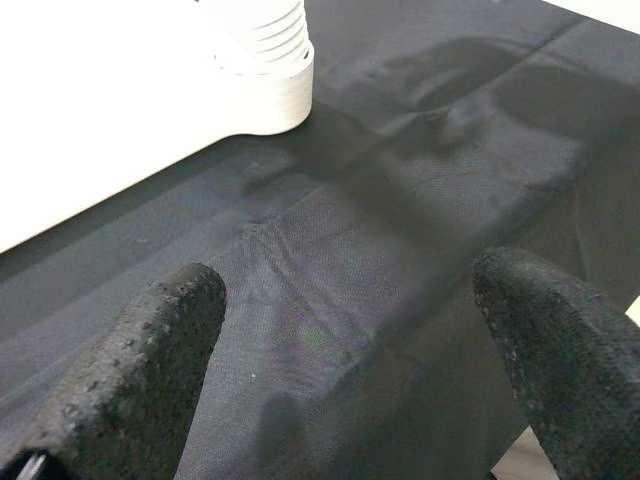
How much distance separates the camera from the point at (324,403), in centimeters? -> 18.6 cm
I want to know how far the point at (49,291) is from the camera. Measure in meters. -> 0.214 m
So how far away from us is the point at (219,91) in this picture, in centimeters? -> 25.2 cm
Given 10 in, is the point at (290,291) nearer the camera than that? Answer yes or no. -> yes
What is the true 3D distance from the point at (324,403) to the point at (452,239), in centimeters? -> 11.6 cm
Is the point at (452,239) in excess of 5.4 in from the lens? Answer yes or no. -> yes
